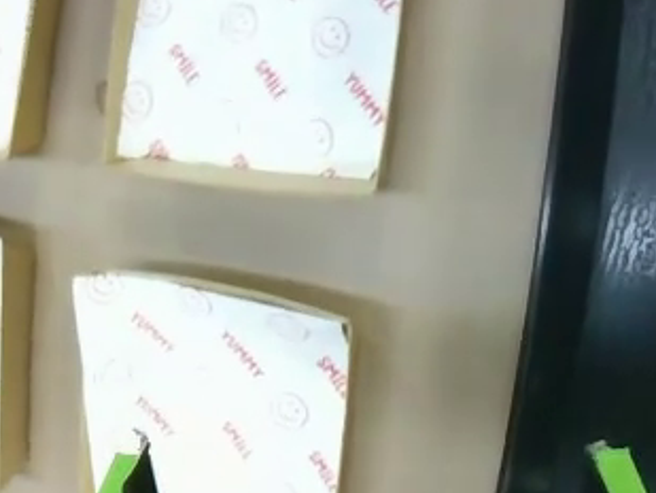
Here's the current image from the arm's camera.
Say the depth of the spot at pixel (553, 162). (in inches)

10 inches or so.

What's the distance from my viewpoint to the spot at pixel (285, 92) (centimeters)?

I'd say 33 centimeters.

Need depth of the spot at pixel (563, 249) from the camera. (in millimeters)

It's 268 millimeters away.

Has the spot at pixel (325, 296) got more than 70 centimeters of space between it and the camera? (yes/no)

no

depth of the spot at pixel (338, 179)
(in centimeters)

Roughly 32 centimeters from the viewpoint.

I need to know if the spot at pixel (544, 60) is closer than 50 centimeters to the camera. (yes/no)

yes

